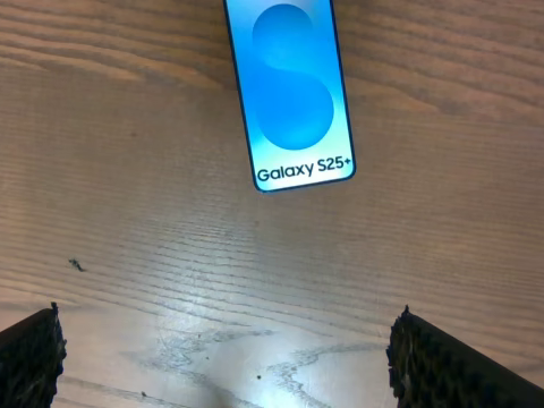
<question>Up or down, and how much, to bring the fingers in line with the phone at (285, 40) in the wrist camera picture?</question>
<answer>up by 2.5 inches</answer>
<question>Side offset from my fingertips to the phone?</question>
<answer>right by 1.5 inches</answer>
<question>What's the distance to the phone from the camera position?</question>
<answer>10.1 inches</answer>
